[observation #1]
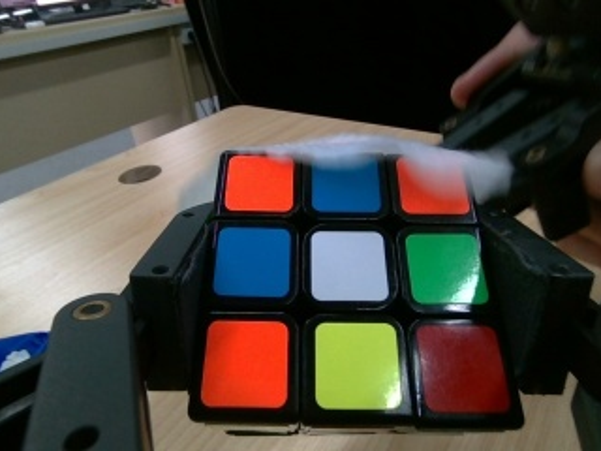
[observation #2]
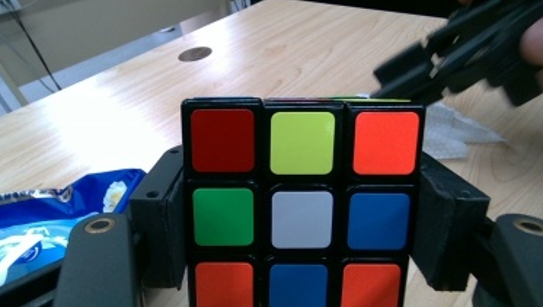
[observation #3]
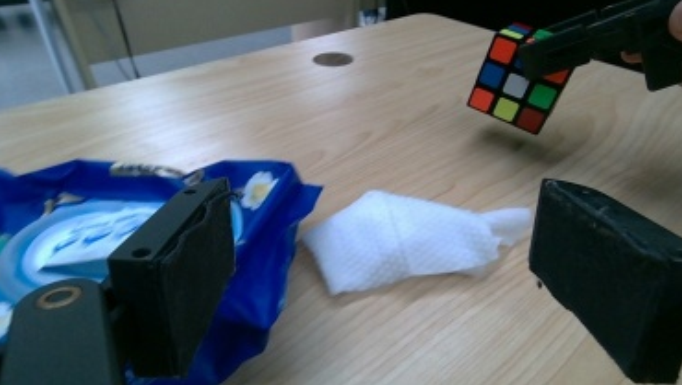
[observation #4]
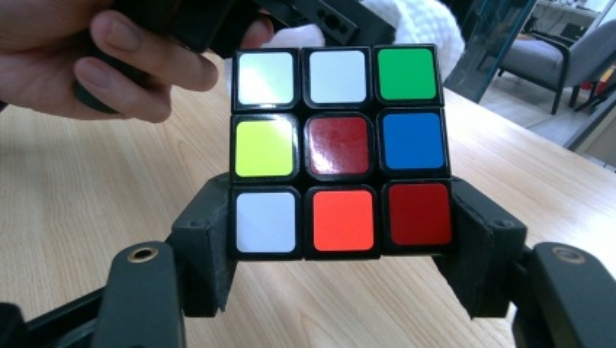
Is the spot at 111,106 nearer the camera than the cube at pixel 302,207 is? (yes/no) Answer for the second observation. no
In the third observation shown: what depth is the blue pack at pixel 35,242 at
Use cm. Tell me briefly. Close to 18.8 cm.
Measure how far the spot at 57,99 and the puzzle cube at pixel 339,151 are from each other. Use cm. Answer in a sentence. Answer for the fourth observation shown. That's roughly 15.2 cm.
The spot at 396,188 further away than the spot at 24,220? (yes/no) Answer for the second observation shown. no
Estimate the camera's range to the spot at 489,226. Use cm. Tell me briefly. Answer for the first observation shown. Estimated at 8.6 cm.
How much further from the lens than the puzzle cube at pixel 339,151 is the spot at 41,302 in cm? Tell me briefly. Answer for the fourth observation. About 7.1 cm.
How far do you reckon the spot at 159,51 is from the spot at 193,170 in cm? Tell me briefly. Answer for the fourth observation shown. ~12.9 cm
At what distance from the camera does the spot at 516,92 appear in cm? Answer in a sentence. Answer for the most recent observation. The spot at 516,92 sits about 302.9 cm away.
